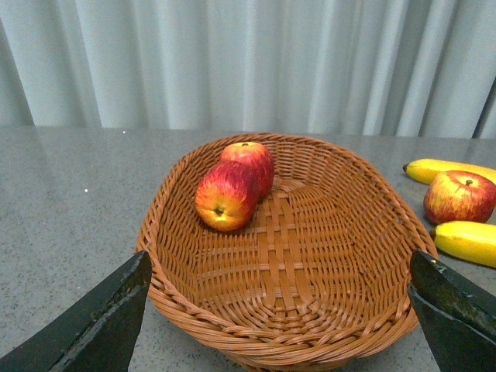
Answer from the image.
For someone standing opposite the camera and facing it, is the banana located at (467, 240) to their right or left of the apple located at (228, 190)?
left
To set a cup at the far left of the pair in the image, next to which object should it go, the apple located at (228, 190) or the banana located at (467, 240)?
the apple
